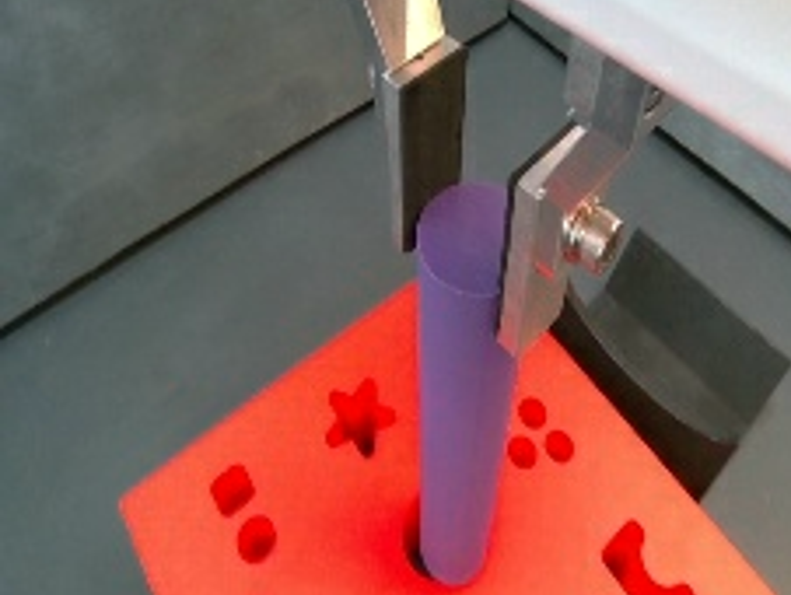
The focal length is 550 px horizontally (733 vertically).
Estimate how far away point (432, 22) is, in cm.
13.0
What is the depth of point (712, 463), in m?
0.28
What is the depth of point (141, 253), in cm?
41.3
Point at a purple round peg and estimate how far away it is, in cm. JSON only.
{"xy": [467, 379], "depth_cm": 15.2}
